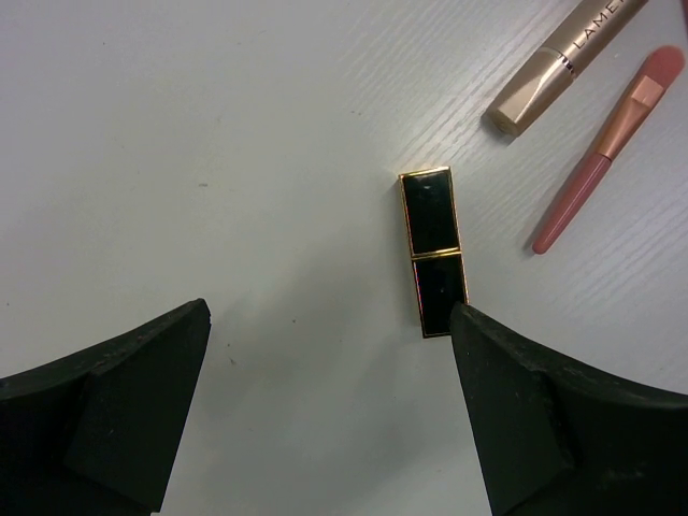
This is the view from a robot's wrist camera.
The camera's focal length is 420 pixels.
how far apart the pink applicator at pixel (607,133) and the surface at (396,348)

About 13.8 cm.

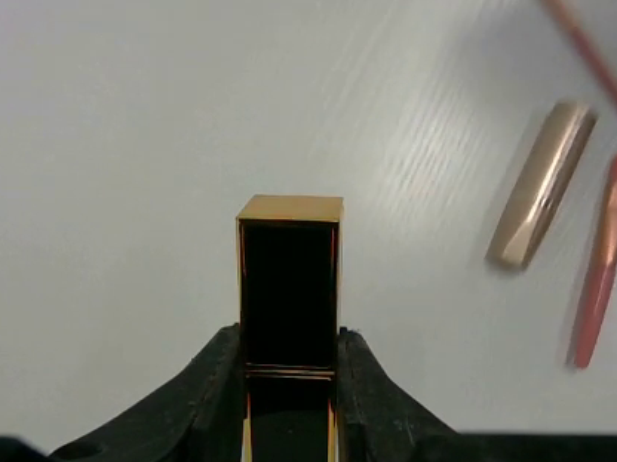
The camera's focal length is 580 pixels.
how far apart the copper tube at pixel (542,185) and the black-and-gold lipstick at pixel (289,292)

About 18.4 cm.

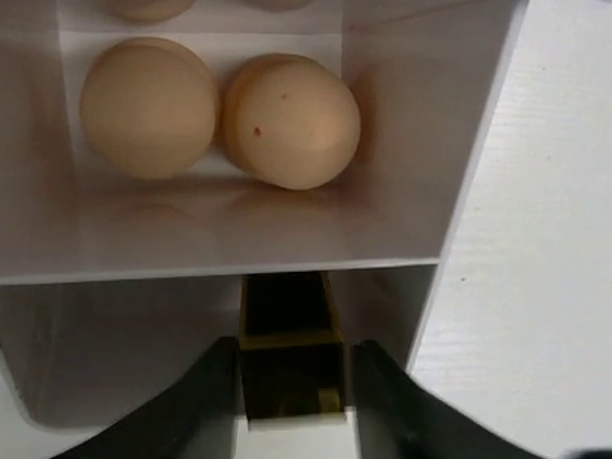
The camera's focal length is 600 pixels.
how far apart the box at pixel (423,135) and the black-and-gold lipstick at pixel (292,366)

About 5.8 cm.

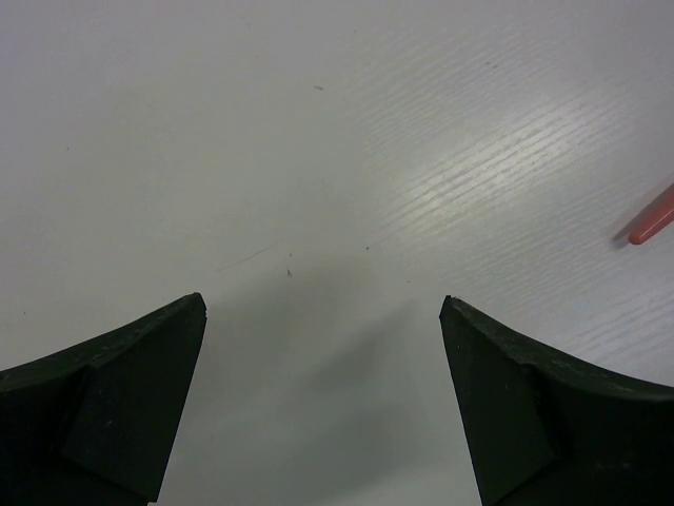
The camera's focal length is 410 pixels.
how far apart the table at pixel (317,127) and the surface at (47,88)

About 14.4 cm.

